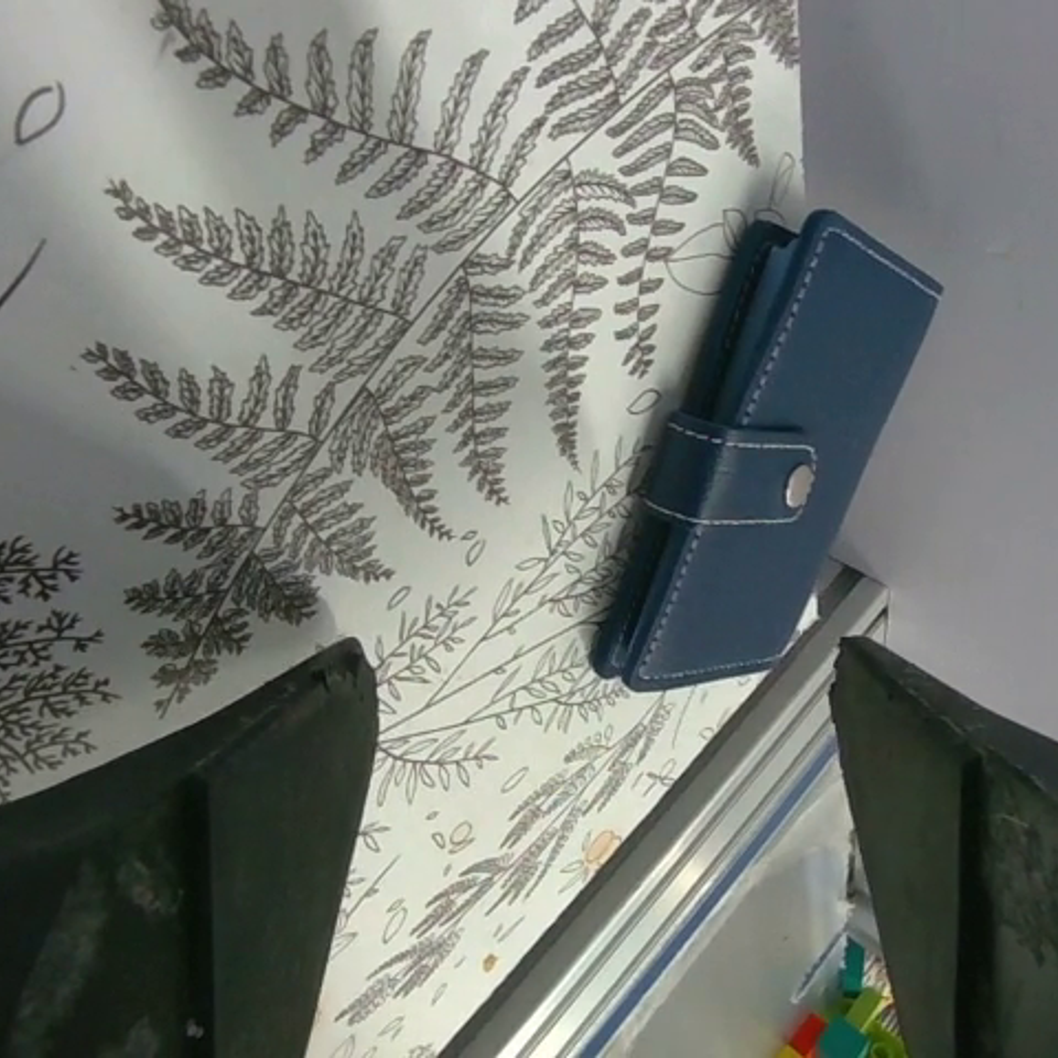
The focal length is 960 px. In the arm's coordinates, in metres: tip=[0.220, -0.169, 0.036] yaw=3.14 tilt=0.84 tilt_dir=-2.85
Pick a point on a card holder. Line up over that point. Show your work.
Card holder: at (765, 441)
Where the gripper would land: (455, 559)
Offset right in the image ≈ 0.067 m
Offset up in the image ≈ 0.002 m
Image right, in the arm's axes = (cos(yaw), sin(yaw)) = (cos(3.14), sin(3.14)) = (-1.000, 0.002)
Image up, in the arm's axes = (-sin(yaw), cos(yaw)) = (-0.002, -1.000)
Move = offset right × image right + offset up × image up = 0.067 × (-1.000, 0.002) + 0.002 × (-0.002, -1.000) = (-0.067, -0.002) m
New position = tip + move = (0.220, -0.169) + (-0.067, -0.002) = (0.153, -0.171) m
Distance to move = √((-0.067)² + (-0.002)²) = 0.067 m
Lined up already (within 0.02 m)? 0.067 ≥ 0.02, so no
